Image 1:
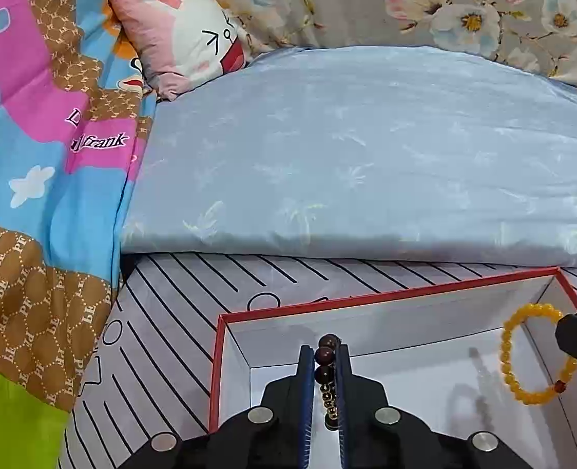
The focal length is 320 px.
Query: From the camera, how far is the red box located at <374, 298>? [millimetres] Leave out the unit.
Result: 167
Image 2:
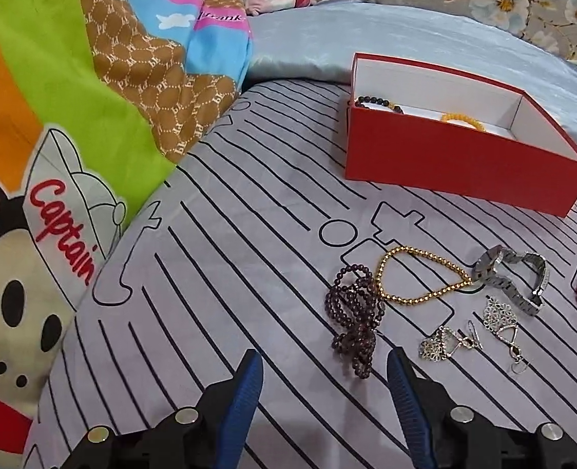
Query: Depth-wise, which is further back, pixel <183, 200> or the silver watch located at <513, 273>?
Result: pixel <183, 200>
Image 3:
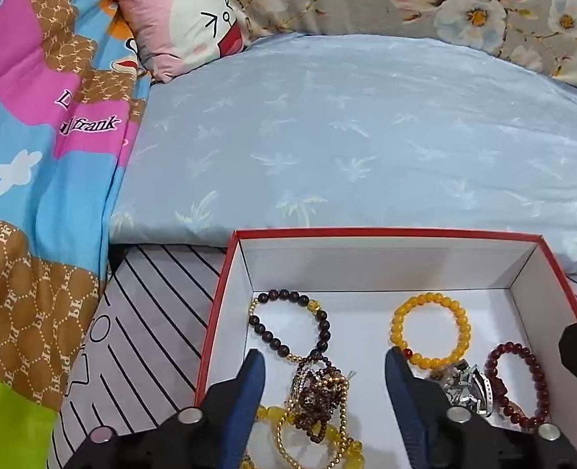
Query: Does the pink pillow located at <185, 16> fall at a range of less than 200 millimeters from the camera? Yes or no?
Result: No.
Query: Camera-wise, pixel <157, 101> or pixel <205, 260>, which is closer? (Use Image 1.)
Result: pixel <205, 260>
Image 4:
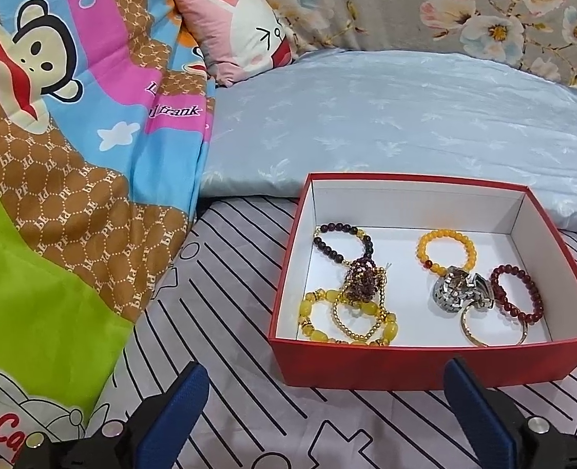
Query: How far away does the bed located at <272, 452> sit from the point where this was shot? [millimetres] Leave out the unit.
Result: 169
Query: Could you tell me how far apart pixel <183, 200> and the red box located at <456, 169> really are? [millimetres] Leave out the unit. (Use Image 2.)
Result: 218
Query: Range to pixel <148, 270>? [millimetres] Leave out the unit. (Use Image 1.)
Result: 293
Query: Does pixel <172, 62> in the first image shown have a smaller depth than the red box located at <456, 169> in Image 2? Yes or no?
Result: No.
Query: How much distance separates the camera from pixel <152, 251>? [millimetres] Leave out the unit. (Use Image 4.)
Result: 340
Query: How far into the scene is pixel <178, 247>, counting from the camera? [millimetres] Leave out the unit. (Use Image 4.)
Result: 358
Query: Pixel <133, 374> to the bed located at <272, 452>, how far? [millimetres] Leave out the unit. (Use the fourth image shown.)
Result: 134
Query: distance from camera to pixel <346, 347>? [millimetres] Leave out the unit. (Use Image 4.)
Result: 155
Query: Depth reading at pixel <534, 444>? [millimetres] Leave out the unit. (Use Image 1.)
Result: 124
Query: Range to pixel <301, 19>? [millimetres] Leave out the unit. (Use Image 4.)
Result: 877
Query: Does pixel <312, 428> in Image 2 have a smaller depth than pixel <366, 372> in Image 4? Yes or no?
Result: Yes.
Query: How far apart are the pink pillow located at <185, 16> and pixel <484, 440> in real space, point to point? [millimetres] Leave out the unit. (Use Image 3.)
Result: 807
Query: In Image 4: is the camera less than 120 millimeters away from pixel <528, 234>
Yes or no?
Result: No.
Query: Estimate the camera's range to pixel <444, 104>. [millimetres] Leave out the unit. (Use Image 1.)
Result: 482
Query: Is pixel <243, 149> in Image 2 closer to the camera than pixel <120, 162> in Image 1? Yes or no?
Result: Yes.
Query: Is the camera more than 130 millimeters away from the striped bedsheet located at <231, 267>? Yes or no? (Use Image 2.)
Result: Yes.
